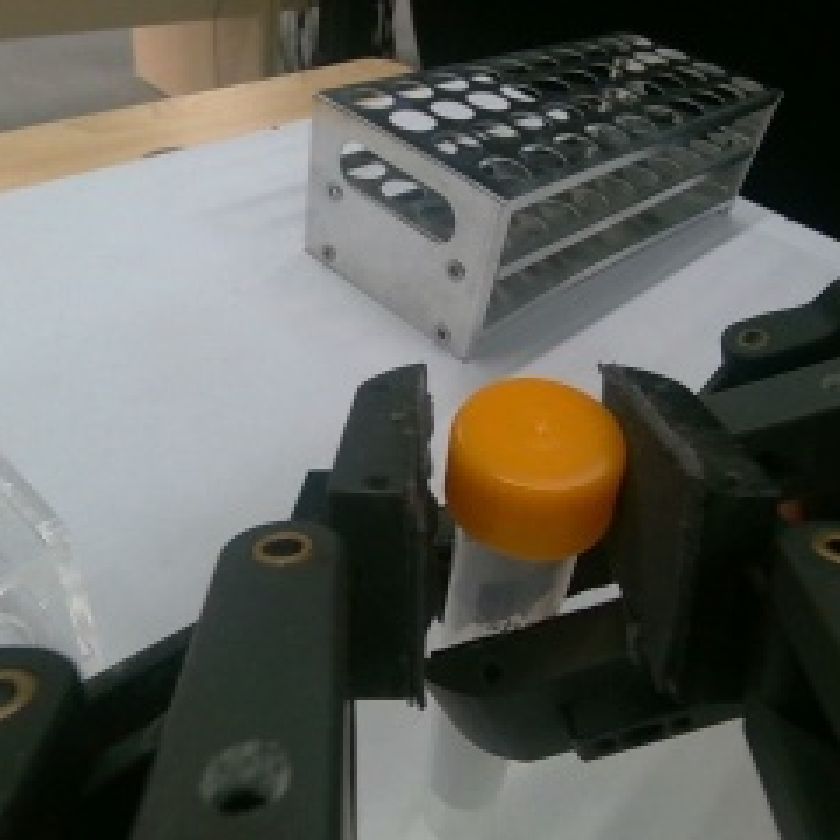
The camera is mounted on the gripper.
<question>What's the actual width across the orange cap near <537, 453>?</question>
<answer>2.1 centimeters</answer>
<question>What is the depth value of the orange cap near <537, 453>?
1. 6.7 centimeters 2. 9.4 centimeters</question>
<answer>2</answer>
